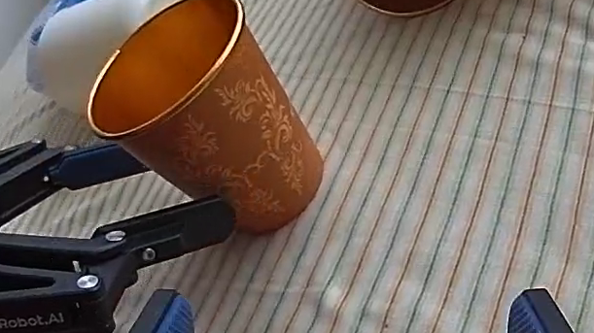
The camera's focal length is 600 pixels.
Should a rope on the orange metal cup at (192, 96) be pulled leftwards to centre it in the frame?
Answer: no
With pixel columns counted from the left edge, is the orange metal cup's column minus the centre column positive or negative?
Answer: negative
